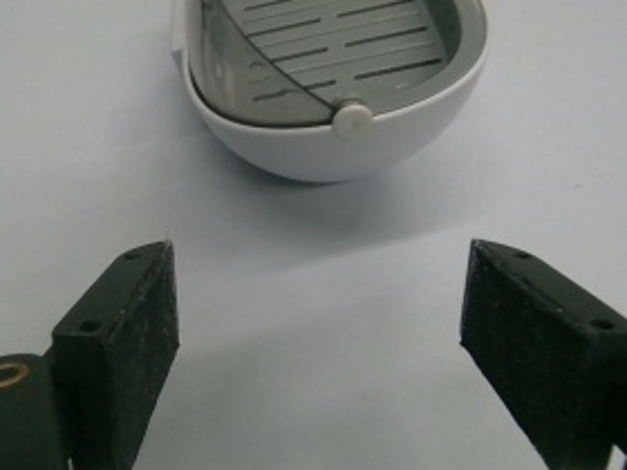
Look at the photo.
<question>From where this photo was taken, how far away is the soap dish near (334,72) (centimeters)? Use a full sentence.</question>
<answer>The range from the camera to the soap dish near (334,72) is 15.4cm.</answer>
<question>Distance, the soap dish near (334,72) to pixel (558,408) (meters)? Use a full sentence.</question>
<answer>The estimated distance from pixel (558,408) to the soap dish near (334,72) is 0.114m.</answer>
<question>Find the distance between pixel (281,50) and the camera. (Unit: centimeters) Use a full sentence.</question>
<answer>The camera sees pixel (281,50) at a depth of 16.4cm.</answer>
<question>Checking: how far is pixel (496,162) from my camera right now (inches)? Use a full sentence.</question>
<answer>Pixel (496,162) sits 7.6in from the camera.</answer>
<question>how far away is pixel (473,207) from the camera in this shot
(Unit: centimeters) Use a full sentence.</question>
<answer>Measured from the camera, pixel (473,207) is 17.8cm away.</answer>
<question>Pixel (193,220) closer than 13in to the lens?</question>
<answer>yes</answer>
